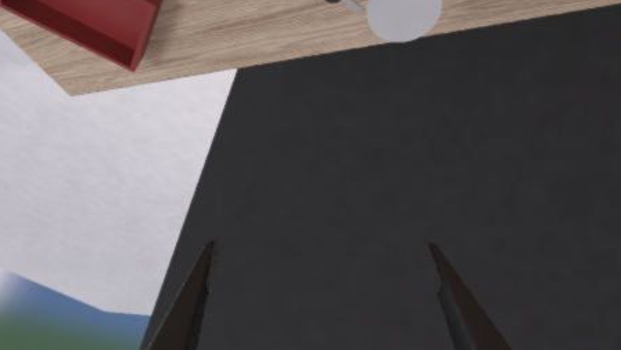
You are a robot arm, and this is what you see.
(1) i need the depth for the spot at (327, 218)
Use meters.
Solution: That's 0.692 meters.
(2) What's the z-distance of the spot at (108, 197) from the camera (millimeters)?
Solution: Somewhere near 2216 millimeters.
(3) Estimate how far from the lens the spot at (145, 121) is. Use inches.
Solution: 60.9 inches, roughly.
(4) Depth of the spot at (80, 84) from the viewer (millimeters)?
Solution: About 489 millimeters from the camera.
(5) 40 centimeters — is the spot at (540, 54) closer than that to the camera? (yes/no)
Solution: No.
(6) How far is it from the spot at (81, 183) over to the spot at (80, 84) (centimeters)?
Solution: Roughly 192.4 centimeters.
